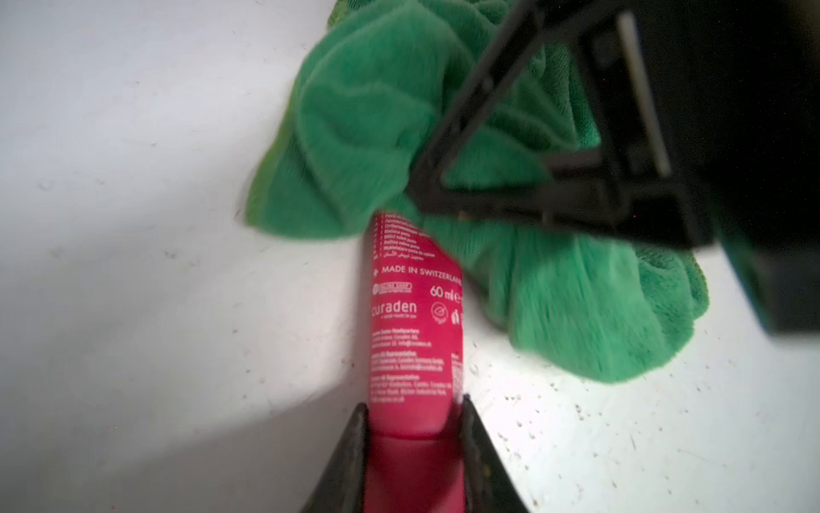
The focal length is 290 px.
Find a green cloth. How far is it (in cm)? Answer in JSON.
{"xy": [596, 303], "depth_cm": 9.1}
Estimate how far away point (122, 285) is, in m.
0.093
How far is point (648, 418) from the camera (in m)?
0.124
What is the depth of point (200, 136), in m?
0.115
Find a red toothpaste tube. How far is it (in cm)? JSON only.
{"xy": [414, 478], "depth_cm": 7.8}
